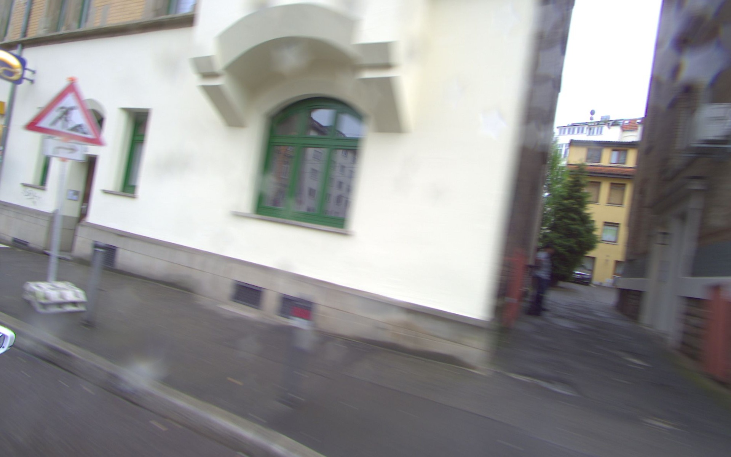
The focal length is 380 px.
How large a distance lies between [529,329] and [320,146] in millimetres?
4939

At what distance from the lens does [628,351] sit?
6511 mm

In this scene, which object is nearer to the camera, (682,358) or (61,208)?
(682,358)

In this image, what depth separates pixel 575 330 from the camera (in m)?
7.82

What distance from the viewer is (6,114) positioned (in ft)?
32.9

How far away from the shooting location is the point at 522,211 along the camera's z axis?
716cm

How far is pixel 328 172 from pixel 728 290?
5.97 meters

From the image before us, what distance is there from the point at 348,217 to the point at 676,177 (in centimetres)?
846

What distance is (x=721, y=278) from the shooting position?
588 cm

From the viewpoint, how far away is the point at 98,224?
8.01m

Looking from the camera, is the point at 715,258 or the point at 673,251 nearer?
the point at 715,258

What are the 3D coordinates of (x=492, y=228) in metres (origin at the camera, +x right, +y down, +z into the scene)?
(1.51, -0.12, 4.51)

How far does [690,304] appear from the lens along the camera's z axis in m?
6.98

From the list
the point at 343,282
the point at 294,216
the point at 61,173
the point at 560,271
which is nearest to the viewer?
the point at 343,282

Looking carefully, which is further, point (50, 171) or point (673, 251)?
point (50, 171)

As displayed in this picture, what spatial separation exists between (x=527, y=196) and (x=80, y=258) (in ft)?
31.6

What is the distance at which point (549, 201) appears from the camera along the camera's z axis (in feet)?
78.3

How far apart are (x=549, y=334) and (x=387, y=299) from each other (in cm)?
376

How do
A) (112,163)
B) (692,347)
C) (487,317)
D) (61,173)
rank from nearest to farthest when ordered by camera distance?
(487,317) → (692,347) → (112,163) → (61,173)

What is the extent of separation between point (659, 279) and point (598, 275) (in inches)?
892

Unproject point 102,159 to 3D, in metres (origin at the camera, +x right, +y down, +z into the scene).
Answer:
(-5.72, -1.65, 8.13)

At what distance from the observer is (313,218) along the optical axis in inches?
235

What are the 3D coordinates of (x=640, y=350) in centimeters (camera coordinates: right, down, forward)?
(492, 194, 677)
